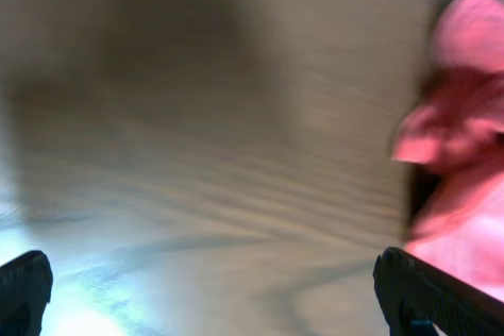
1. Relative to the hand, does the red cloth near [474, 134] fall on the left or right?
Right.
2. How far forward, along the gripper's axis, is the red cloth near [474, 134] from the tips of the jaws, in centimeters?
12.9 centimeters.
